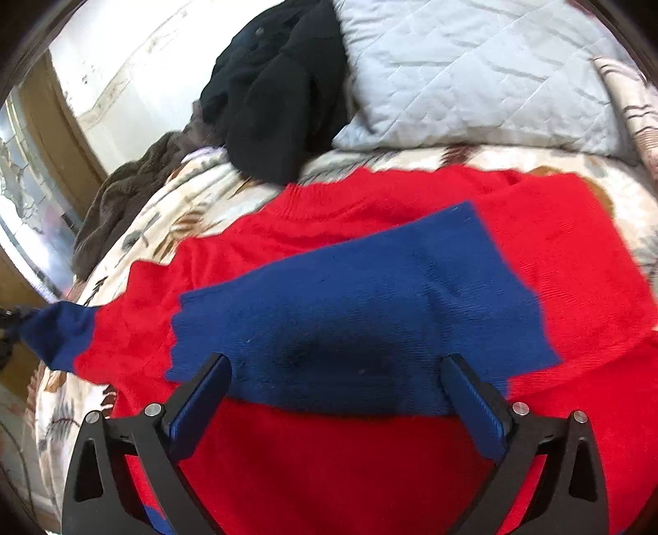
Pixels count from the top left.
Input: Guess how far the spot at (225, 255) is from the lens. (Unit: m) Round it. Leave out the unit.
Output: 0.20
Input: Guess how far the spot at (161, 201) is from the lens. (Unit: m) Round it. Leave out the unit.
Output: 0.42
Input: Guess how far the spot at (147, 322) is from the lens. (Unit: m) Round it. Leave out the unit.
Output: 0.17
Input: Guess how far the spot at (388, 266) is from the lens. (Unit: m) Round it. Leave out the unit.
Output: 0.14
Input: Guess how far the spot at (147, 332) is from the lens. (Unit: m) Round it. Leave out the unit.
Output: 0.17
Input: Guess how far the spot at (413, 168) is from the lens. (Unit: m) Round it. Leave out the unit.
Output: 0.24
